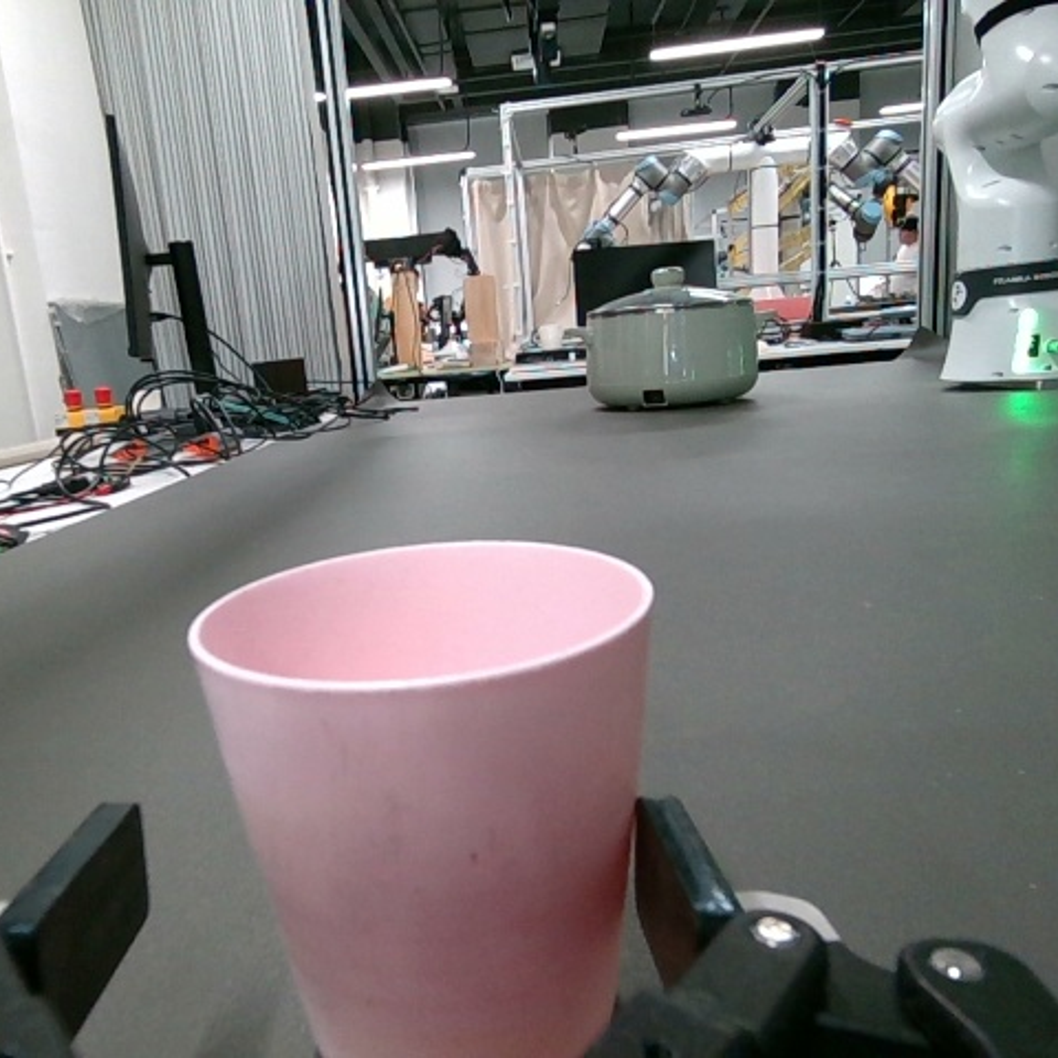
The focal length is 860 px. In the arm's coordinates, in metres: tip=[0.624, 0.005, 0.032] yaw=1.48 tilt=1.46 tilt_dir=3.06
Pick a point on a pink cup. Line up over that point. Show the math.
Pink cup: at (426, 706)
Spot straight below the gripper: (396, 861)
Gap right in the image ≈ 0.013 m
Gap up in the image ≈ -0.045 m (measured parallel to the ground, though from here the point appears above the landing spot)
Image right, in the arm's axes = (cos(yaw), sin(yaw)) = (cos(1.48), sin(1.48)) = (0.091, 0.996)
Image up, in the arm's axes = (-sin(yaw), cos(yaw)) = (-0.996, 0.091)
Move = gap right · image right + gap up · image up = 0.013 · (0.091, 0.996) + (-0.045) · (-0.996, 0.091) = (0.046, 0.009) m
New position = tip + move = (0.624, 0.005) + (0.046, 0.009) = (0.670, 0.014) m
Distance to move = √(0.046² + 0.009²) = 0.047 m
Already lined up (within 0.02 m)? 0.047 ≥ 0.02, so no
